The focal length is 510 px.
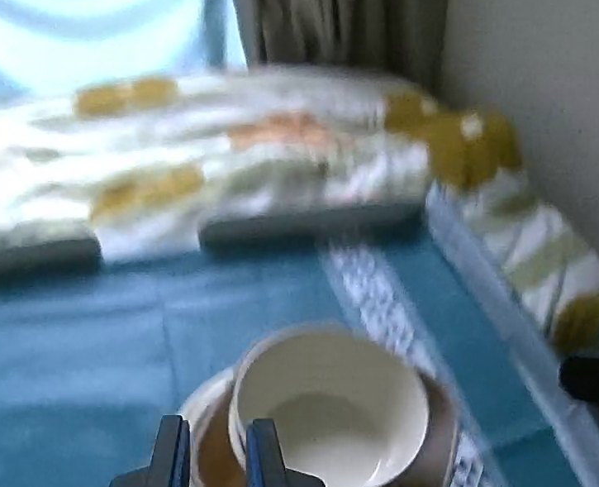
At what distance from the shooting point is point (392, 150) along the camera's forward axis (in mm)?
1062

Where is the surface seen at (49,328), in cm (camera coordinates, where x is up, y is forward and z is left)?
(-7.6, 42.7, 23.1)

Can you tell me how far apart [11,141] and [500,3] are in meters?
1.276

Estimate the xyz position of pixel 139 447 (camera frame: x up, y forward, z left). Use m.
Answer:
(-0.153, 0.348, 0.119)

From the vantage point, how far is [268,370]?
29.2cm

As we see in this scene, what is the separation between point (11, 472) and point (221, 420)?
18.7cm

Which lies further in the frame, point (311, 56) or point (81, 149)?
point (311, 56)

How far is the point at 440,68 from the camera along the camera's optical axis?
1.541 meters

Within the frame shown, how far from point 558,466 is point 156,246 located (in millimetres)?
450

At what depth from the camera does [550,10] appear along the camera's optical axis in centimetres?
103.5

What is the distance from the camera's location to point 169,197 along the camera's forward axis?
0.838 metres

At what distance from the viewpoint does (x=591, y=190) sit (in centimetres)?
101.9

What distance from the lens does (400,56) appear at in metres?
1.544

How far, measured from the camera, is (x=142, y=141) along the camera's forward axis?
41.72 inches

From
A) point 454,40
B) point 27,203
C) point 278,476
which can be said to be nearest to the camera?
point 278,476

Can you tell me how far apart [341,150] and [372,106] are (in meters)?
0.238

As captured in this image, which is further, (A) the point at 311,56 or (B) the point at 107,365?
(A) the point at 311,56

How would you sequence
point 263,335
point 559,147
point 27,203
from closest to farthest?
point 263,335 < point 27,203 < point 559,147

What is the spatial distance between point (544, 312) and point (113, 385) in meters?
0.695

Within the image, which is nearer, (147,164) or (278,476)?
(278,476)

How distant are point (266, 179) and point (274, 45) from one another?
0.800 metres

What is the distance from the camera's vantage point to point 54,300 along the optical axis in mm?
453

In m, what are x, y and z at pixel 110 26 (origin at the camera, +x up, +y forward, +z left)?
(0.692, 1.408, 0.559)
